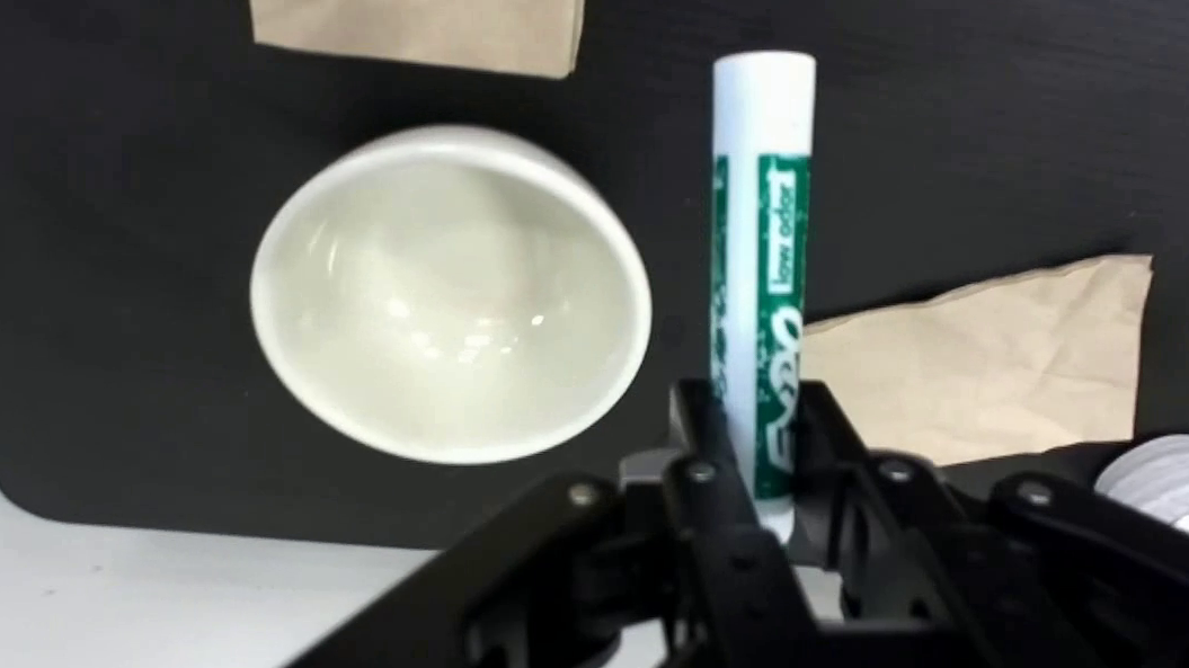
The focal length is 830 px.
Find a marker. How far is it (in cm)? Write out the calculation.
Location: (760, 217)
Edges: (710, 297), (803, 298)
Size in the image = √((803 - 710)² + (298 - 297)²) = 93 px
Real size ≈ 1.7 cm
Distance from the camera = focal length × real size / size in the image = 830 × 1.7 / 93 = 15.2 cm
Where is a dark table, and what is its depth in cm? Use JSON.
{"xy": [127, 275], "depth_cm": 32.4}
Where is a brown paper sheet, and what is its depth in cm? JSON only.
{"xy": [979, 361], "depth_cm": 36.6}
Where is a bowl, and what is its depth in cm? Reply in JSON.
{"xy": [451, 286], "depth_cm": 32.2}
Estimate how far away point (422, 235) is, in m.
0.307
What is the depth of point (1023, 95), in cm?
29.8
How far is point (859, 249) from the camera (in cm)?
33.4
